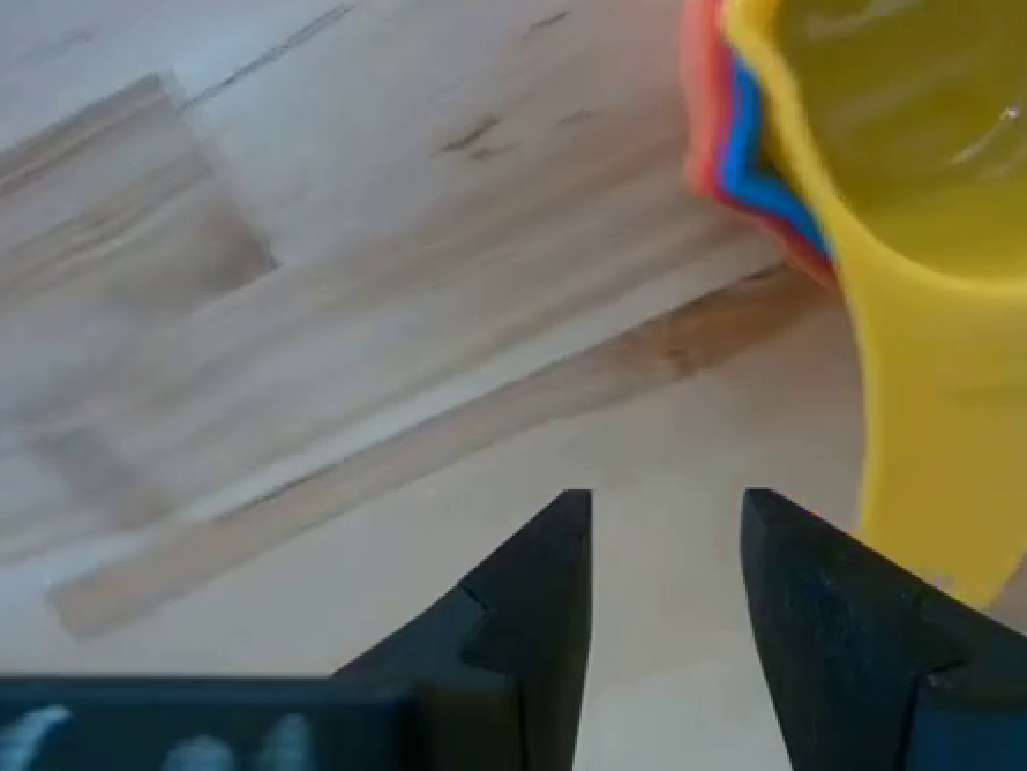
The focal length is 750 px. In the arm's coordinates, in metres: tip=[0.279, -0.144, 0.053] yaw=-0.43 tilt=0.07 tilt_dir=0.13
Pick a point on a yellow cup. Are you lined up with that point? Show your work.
Yellow cup: pixel (972, 185)
Going straight down, the gripper lands at: (635, 391)
Error right in the image ≈ 0.064 m
Error up in the image ≈ 0.046 m
Image right, in the arm's axes = (cos(yaw), sin(yaw)) = (cos(-0.43), sin(-0.43)) = (0.909, -0.417)
Image up, in the arm's axes = (-sin(yaw), cos(yaw)) = (0.417, 0.909)
Move = error right × image right + error up × image up = 0.064 × (0.909, -0.417) + 0.046 × (0.417, 0.909) = (0.077, 0.015) m
Goal = tip + move = (0.279, -0.144) + (0.077, 0.015) = (0.356, -0.129) m
Length of the move = √(0.077² + 0.015²) = 0.078 m
Lined up (within 0.02 m)? 0.078 ≥ 0.02, so no
